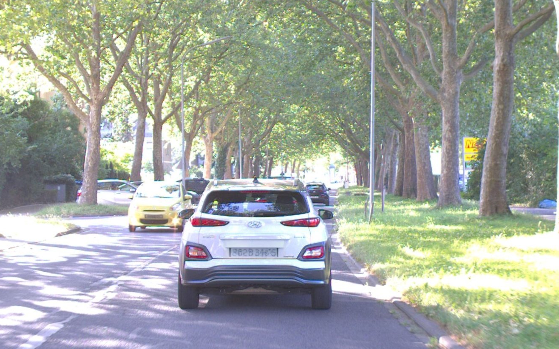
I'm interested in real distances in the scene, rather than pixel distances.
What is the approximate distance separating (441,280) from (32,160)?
162ft

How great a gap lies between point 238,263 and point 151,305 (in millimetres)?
1984

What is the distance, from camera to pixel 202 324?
15459 millimetres

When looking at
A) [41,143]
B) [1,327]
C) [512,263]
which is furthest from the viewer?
[41,143]

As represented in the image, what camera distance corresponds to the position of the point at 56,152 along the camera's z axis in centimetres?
7645

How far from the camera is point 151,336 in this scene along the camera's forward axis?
1422 cm

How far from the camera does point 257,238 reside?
16120 mm

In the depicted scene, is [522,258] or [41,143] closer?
[522,258]

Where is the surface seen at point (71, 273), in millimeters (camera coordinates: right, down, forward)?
(-3366, 1595, 23553)

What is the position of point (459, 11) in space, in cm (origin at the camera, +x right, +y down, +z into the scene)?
(685, -619, 5572)

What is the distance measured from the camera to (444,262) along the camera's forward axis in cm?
2265

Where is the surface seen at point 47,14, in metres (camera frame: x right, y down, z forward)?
(-7.54, -5.16, 47.30)

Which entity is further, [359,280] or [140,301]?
[359,280]

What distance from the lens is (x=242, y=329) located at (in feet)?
49.2

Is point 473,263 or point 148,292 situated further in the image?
point 473,263

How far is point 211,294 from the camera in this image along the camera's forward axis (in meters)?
16.6

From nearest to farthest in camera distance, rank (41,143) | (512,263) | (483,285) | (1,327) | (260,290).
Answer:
(1,327), (260,290), (483,285), (512,263), (41,143)

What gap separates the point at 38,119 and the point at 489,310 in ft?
207

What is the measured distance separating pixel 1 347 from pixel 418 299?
6.28 m

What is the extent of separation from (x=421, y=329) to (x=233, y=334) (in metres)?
1.98

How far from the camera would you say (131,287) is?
67.3 feet

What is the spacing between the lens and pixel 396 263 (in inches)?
934

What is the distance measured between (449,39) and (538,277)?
4452 cm
